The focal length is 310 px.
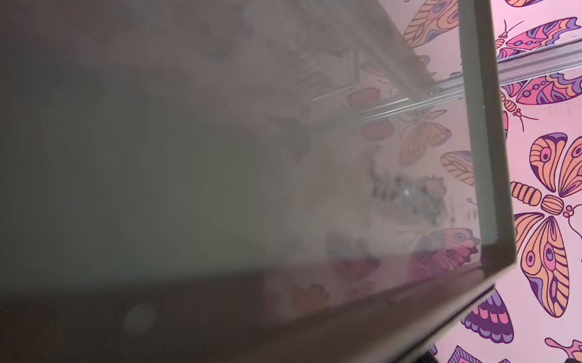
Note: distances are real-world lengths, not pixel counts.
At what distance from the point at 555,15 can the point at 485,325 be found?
0.528 metres

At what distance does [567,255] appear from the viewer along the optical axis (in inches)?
19.09

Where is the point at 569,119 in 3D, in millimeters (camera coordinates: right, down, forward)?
(510, -106, 503)

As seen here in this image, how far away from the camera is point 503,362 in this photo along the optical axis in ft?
1.741

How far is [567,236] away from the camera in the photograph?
487mm

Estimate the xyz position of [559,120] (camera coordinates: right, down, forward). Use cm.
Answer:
(49.9, -10.7, 51.2)

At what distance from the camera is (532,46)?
518 mm

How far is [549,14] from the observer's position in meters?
0.441

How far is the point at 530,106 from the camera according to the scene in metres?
0.547

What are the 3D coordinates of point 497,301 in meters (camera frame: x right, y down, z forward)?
(0.395, 0.216, 0.550)

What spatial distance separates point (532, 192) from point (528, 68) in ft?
0.740

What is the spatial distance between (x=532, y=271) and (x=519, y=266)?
0.021 meters

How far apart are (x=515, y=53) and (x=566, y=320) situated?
46.2 cm

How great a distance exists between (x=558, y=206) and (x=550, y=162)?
0.252ft

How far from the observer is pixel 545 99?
531mm

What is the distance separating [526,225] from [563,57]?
0.297 meters

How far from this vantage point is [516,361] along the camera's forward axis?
1.703 ft

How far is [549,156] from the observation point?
20.35 inches
